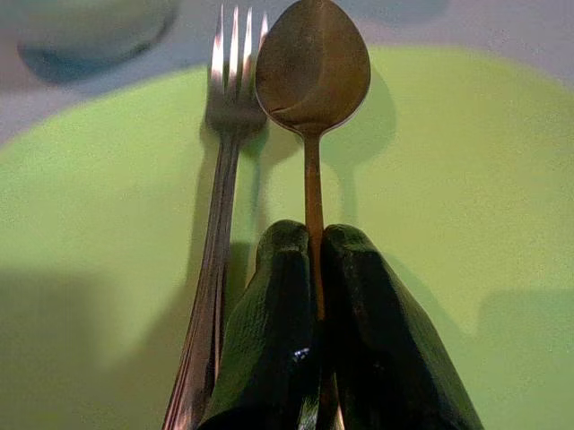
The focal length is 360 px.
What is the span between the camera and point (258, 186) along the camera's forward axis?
120mm

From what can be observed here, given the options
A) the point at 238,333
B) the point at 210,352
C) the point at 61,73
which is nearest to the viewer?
the point at 238,333

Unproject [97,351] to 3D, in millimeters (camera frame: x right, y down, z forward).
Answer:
(-50, 37, 95)

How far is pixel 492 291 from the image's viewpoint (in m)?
0.106

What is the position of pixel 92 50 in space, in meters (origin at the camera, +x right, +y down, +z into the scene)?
(-0.087, -0.071, 0.160)

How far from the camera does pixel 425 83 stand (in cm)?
14.2

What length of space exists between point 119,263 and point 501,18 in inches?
8.16

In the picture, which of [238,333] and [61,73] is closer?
[238,333]

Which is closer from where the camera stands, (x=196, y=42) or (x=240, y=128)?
(x=240, y=128)

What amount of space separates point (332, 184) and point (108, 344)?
0.080m

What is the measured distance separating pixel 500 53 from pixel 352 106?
3.54 inches

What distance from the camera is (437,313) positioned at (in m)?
0.102

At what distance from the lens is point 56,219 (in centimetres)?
11.2

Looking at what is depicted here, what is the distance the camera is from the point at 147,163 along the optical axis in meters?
0.122

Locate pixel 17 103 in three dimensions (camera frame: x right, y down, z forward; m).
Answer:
(-0.107, -0.042, 0.143)

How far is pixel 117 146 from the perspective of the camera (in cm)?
12.5

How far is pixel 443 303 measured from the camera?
0.104 meters

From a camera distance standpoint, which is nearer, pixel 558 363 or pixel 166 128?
pixel 558 363

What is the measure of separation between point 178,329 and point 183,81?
0.306 feet

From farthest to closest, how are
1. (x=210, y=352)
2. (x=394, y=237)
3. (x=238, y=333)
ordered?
(x=394, y=237) > (x=210, y=352) > (x=238, y=333)

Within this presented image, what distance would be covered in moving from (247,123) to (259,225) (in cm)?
4.1

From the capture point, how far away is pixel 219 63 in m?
0.146
